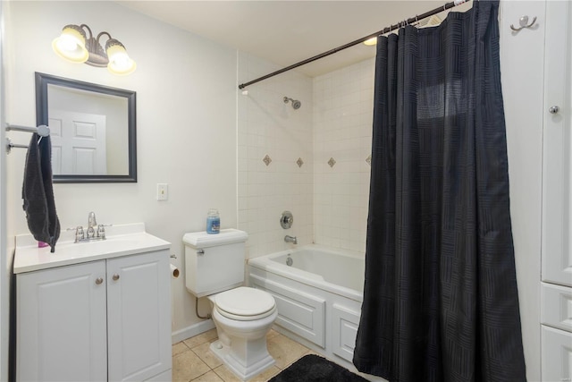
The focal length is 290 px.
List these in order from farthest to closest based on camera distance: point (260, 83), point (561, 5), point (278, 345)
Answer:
point (260, 83) → point (278, 345) → point (561, 5)

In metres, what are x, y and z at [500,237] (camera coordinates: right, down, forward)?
(0.88, 0.19, 1.17)

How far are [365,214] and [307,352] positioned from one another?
1300mm

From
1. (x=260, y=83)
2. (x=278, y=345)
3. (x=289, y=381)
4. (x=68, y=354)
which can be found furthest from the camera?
(x=260, y=83)

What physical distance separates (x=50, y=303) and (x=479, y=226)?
1909 mm

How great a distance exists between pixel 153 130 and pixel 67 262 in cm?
106

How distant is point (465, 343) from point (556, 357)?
291 mm

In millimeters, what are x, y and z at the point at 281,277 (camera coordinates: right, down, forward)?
(-32, 698, 2303)

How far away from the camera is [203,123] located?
90.9 inches

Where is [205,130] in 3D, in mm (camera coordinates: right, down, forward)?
(-656, -493, 2320)

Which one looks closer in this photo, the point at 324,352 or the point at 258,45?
the point at 324,352

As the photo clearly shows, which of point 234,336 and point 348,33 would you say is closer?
point 234,336

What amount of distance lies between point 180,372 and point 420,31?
2424 mm

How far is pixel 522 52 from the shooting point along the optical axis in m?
1.10

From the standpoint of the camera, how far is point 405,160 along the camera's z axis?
145cm

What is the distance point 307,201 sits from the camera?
3.15 meters

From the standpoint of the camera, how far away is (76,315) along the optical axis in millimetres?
1337

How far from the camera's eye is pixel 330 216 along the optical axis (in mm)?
3066

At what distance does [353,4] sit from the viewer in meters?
1.86

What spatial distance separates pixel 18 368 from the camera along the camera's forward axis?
47.2 inches

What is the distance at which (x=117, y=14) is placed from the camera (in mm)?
1874

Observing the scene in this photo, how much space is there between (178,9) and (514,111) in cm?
202

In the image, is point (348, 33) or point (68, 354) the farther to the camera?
point (348, 33)
